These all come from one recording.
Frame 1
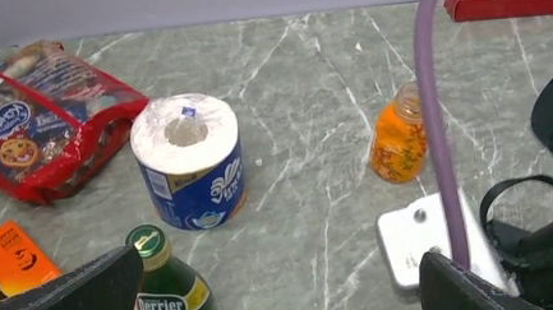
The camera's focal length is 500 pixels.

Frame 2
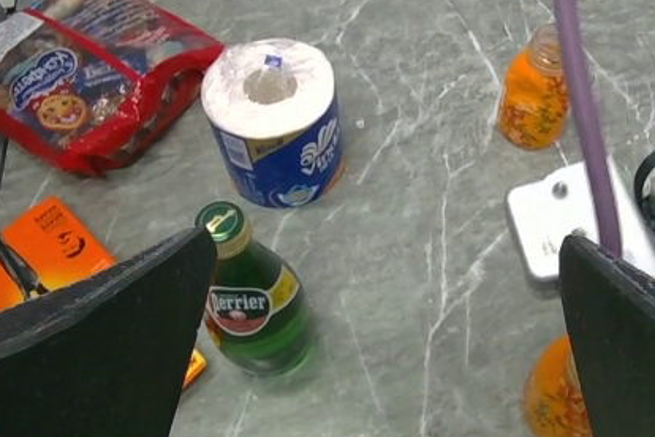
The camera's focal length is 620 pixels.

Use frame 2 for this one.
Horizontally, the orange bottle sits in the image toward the right.
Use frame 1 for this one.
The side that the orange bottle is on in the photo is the right.
